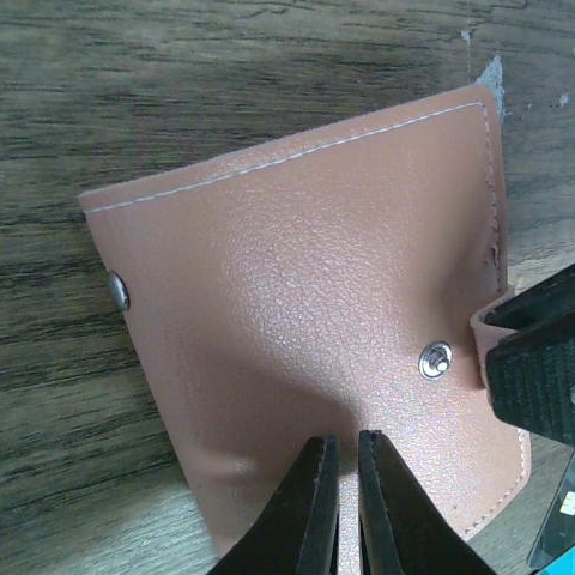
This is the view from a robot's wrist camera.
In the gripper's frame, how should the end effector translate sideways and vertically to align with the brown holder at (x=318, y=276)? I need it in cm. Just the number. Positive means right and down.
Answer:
(-0.6, -3.9)
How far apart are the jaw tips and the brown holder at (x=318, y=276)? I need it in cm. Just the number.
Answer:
3.9
